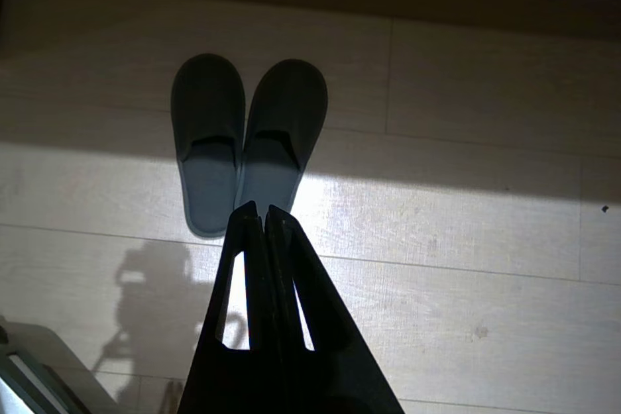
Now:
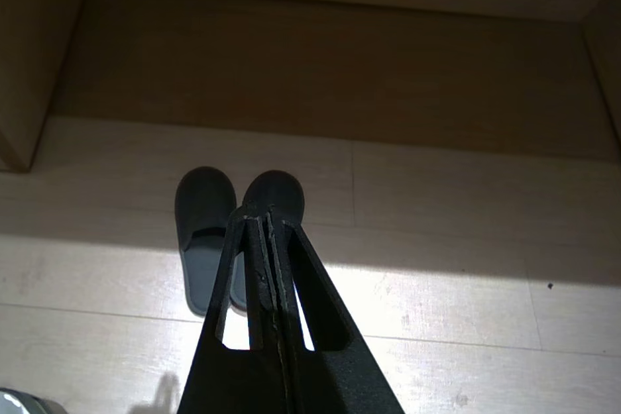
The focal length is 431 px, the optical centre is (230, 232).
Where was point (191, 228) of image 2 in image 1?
[190, 137]
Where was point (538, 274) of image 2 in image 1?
[593, 195]
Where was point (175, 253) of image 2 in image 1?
[173, 163]
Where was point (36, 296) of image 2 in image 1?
[15, 213]
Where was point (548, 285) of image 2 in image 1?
[603, 208]
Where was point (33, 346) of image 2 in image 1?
[18, 269]
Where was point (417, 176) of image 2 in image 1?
[468, 69]
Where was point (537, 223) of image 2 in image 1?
[606, 132]
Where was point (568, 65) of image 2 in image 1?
out of view
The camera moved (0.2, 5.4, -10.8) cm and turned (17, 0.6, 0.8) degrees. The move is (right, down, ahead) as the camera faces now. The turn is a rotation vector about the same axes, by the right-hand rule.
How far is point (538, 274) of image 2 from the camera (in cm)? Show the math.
In image 1: (593, 195)
Lens distortion: small
Corrected for the turn = (593, 195) rotated by (-17, -0.6, -0.8) degrees = (592, 319)
Parallax in x = 592 - 538 = 54 px
Pixels from centre = 592 - 230 = 362 px
Depth = (focal length * move right - pixels from centre * move ahead) / parallax = (431 * 0.2 - 362 * (-10.8)) / 54 = (86.2 - (-3909.6)) / 54 = 3995.8 / 54 = 74.0 cm
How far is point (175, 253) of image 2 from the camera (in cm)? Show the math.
In image 1: (173, 163)
Lens distortion: small
Corrected for the turn = (173, 163) rotated by (-17, -0.6, -0.8) degrees = (168, 293)
Parallax in y = 293 - 253 = 40 px
Pixels from centre = 293 - 232 = 61 px
Depth = (focal length * move down - pixels from centre * move ahead) / parallax = (431 * 5.4 - 61 * (-10.8)) / 40 = (2327.4 - (-658.8)) / 40 = 2986.2 / 40 = 74.7 cm
